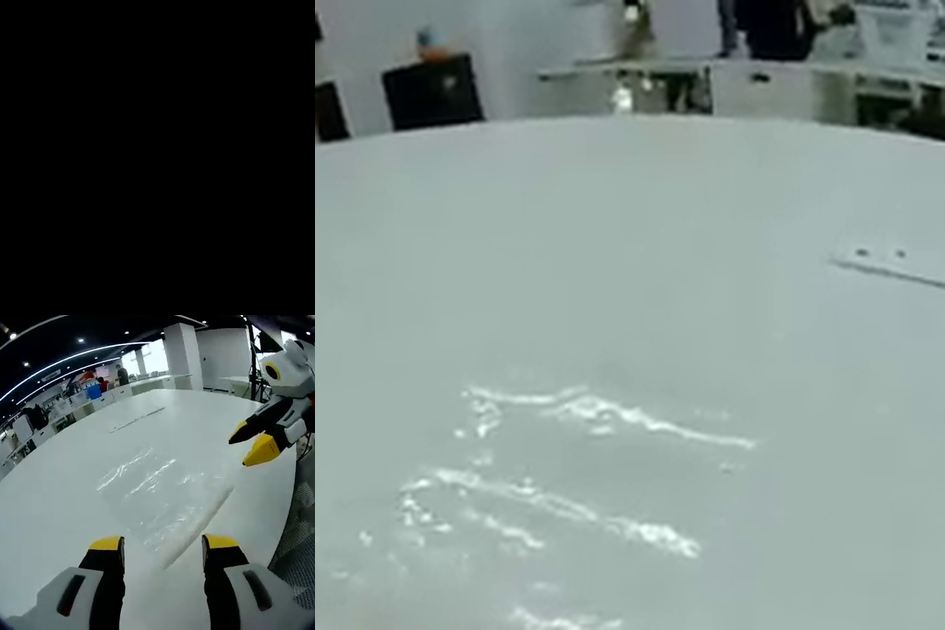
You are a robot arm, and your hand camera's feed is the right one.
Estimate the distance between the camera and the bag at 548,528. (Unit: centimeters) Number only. 25
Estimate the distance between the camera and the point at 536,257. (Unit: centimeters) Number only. 54
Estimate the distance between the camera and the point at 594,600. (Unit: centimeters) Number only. 22
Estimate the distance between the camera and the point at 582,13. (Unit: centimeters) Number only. 219
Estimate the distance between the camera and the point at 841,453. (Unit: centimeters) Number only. 29
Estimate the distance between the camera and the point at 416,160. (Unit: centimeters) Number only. 102
